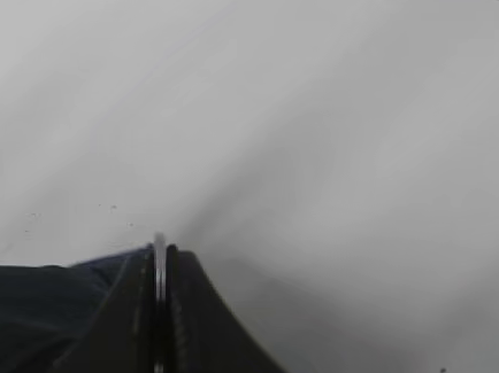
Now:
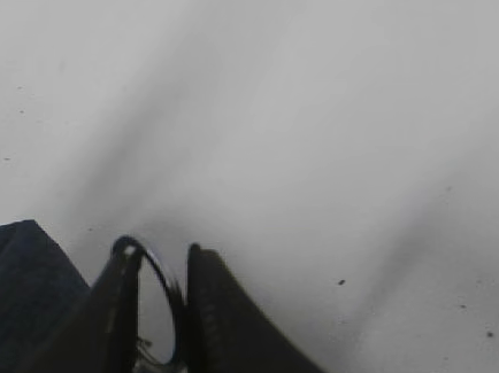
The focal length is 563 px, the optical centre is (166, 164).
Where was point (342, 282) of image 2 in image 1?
out of view
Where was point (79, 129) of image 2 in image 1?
[189, 193]
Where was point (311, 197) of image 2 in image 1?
[418, 293]
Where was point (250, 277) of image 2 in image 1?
[357, 355]
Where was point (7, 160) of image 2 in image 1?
[114, 210]
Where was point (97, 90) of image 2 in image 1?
[208, 161]
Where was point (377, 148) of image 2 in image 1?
[483, 260]
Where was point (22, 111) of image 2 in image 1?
[131, 168]
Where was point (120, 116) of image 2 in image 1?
[230, 189]
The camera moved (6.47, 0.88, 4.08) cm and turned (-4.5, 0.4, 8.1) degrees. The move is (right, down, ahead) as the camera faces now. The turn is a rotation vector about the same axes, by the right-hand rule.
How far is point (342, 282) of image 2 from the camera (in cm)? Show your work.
Match in image 1: out of view, so can't triangulate
Depth by eye ≈ 21.6 cm
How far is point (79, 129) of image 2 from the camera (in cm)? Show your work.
Match in image 1: (189, 193)
Lens distortion: small
Corrected for the turn = (189, 193) rotated by (4.5, -0.4, -8.1) degrees = (186, 146)
Parallax in x = 186 − 79 = 107 px
Pixels from centre = 186 − 166 = 20 px
Depth = (focal length × move right − pixels from centre × move ahead) / parallax = (563 × 6.47 − 20 × 4.08) / 107 = (3642.61 − 81.6) / 107 = 3561.01 / 107 = 33.3 cm
